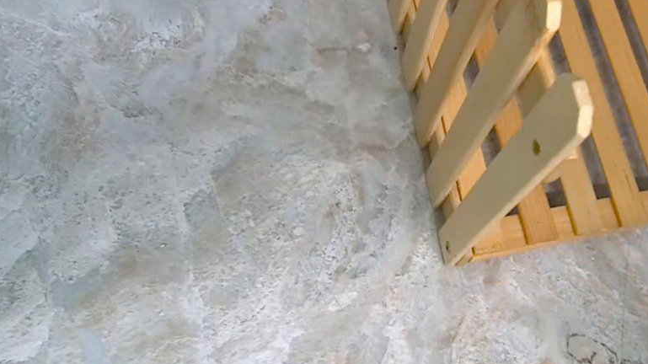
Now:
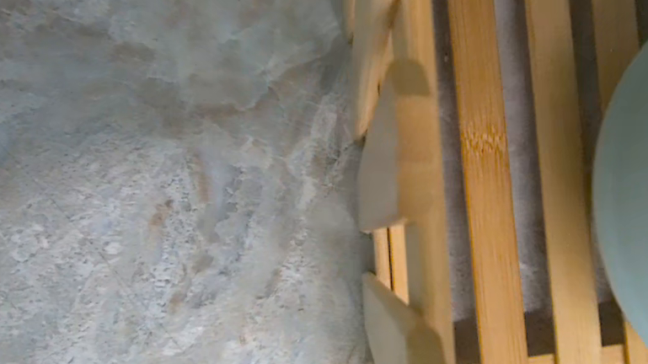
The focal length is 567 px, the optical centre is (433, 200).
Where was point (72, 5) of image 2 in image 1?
[283, 74]
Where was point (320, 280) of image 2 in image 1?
[439, 266]
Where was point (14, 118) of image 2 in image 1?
[240, 140]
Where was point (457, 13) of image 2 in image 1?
hidden
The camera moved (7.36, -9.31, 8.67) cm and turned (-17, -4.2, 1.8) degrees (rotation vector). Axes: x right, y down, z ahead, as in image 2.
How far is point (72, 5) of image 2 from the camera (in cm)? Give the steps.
Same point in image 1: (283, 74)
Lens distortion: small, but non-square pixels can throw off triangulation
Depth ≈ 22.5 cm
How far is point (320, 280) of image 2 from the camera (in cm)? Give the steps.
Same point in image 1: (439, 266)
Lens distortion: small
With the camera's turn undone = (439, 266) rotated by (17, 4.2, -1.8) degrees = (481, 95)
Disparity in y = 95 - 280 = -185 px
Pixels from centre = 95 - 200 = -105 px
Depth = (focal length · move down - pixels from centre · move ahead) / disparity = (567 · (-9.31) - (-105) · 8.67) / (-185) = (-5278.77 - (-910.35)) / (-185) = -4368.42 / (-185) = 23.6 cm
